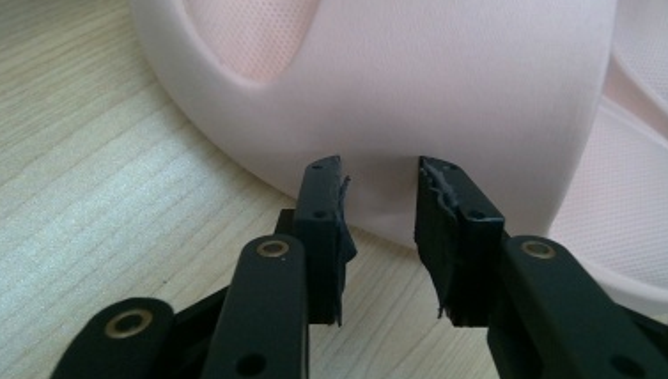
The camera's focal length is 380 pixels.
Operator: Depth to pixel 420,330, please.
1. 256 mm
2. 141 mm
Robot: 2
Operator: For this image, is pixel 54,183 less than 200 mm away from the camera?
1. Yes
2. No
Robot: 1
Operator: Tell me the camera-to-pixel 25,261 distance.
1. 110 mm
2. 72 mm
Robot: 1
